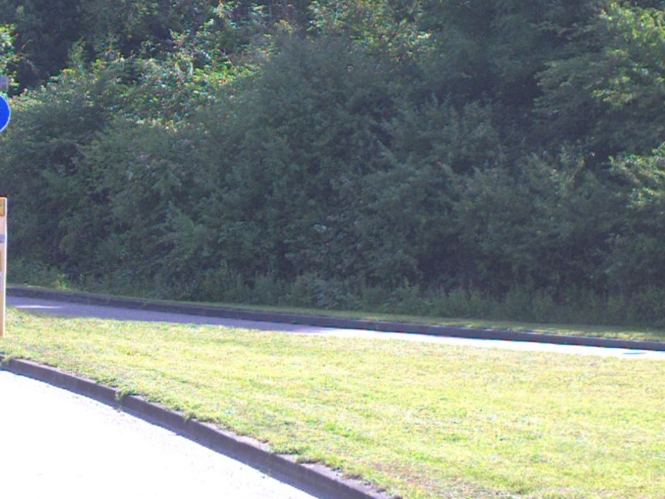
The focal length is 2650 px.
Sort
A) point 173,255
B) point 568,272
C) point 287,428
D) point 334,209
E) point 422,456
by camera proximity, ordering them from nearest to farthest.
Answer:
point 422,456
point 287,428
point 568,272
point 334,209
point 173,255

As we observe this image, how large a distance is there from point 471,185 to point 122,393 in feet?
63.3

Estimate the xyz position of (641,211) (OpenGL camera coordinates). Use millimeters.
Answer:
(4935, 613, -42721)

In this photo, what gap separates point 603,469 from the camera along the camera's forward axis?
18606 mm

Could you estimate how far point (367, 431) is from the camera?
21136 millimetres

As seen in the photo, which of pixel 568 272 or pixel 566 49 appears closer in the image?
pixel 568 272

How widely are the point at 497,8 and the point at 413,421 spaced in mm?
27199

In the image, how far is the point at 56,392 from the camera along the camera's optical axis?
2740 centimetres

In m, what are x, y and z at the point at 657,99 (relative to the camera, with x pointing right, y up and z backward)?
(5.27, 2.42, -43.38)

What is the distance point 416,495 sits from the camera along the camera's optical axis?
16127 mm

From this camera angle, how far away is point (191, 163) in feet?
156

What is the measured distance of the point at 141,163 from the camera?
158ft

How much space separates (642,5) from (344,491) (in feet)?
94.2

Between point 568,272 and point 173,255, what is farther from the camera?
point 173,255

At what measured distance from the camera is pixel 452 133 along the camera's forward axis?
4504 centimetres

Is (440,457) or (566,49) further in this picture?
(566,49)

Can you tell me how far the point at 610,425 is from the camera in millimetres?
23388

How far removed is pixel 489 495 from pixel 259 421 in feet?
19.2

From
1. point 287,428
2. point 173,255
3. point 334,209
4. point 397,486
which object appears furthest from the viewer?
point 173,255

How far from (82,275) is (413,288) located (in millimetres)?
7135

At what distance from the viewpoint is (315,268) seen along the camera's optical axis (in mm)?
46129

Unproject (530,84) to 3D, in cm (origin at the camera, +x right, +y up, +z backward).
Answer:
(353, 293, -4762)

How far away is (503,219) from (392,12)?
1612 cm
